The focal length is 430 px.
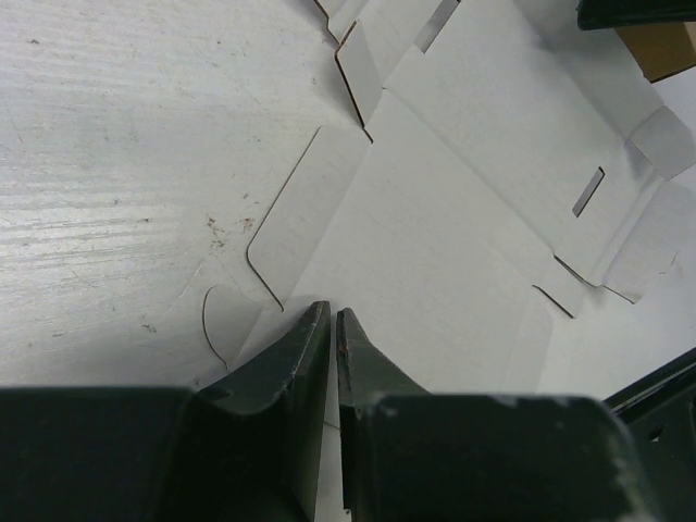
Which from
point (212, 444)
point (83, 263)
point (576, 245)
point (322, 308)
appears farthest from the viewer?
point (576, 245)

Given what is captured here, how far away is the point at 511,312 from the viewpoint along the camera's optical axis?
21.0 cm

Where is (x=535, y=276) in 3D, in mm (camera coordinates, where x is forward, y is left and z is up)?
(222, -99, -6)

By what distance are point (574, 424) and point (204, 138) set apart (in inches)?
5.39

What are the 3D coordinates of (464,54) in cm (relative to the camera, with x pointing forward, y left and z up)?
(20.6, -5.8, 10.2)

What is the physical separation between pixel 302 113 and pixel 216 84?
1.27 inches

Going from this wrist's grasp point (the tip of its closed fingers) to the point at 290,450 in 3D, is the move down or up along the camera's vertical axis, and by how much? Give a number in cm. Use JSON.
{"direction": "down", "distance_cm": 1.7}

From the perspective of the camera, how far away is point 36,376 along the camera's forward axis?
11.1 cm

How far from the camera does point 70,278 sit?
11.7cm

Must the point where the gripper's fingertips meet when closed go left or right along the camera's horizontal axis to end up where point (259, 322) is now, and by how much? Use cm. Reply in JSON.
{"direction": "left", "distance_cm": 2.4}

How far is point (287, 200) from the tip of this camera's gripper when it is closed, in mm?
44

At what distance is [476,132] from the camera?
0.207 metres

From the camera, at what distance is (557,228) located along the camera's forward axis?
9.15 inches

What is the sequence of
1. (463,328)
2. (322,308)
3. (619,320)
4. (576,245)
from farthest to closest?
(619,320) > (576,245) > (463,328) > (322,308)

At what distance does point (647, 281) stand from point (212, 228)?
0.254m

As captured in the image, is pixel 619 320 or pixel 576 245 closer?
pixel 576 245

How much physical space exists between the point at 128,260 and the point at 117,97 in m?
0.050

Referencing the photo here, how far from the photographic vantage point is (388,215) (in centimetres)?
17.5

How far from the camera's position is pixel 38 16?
0.392ft

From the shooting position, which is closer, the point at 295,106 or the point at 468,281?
the point at 295,106

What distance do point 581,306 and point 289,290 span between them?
0.179m

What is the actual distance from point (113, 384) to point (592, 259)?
24.7 cm

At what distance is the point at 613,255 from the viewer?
25.6 centimetres

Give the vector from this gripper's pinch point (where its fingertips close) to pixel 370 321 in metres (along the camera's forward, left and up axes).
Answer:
(0.017, -0.015, -0.004)

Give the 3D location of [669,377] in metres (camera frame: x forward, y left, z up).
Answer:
(0.292, -0.224, -0.078)

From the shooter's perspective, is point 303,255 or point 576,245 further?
point 576,245

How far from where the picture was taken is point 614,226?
0.851 feet
